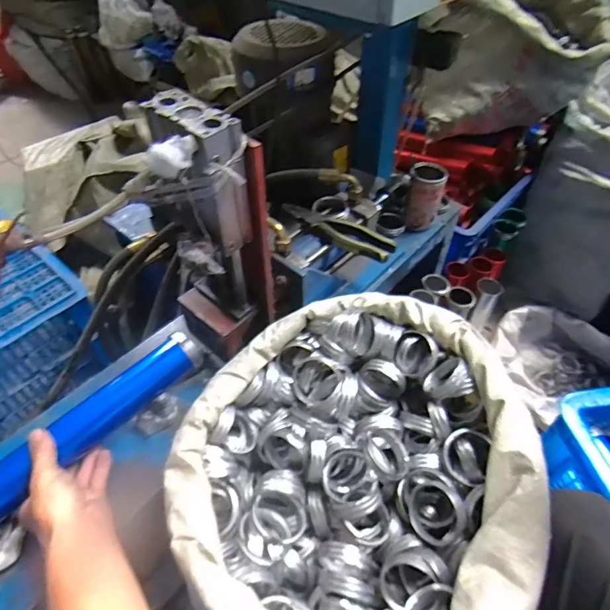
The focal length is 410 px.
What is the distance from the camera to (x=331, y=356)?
1.651 ft

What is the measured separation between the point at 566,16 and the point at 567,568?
1.157 metres

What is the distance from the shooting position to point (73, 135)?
1428mm

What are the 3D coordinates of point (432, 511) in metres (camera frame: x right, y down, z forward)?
(0.144, 0.233, 0.466)

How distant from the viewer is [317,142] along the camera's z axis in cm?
76.5

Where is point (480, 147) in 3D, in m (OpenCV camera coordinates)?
(0.400, -0.359, 0.939)

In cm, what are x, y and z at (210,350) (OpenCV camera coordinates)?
(-13.6, 6.5, 59.5)

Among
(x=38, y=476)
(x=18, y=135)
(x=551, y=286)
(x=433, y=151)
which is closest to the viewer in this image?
(x=38, y=476)

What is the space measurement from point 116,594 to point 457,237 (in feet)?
2.877

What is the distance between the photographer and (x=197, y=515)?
1.276ft

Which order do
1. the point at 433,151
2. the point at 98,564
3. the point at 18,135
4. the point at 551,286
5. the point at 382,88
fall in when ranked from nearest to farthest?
1. the point at 98,564
2. the point at 382,88
3. the point at 433,151
4. the point at 551,286
5. the point at 18,135

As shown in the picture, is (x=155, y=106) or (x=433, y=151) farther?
(x=433, y=151)

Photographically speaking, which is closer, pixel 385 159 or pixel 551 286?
pixel 385 159

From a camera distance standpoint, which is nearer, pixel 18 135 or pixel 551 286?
pixel 551 286

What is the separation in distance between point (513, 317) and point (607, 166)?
40.8cm

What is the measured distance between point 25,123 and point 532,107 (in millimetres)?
1787

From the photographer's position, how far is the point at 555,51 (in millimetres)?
813

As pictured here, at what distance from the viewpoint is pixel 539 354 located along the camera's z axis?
1110 mm

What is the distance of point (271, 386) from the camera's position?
1.619 ft

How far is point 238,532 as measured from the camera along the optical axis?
417 mm

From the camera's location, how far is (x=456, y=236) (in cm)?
93.9

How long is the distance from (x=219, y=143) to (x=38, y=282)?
70.9 cm

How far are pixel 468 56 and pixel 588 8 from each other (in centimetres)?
30.5
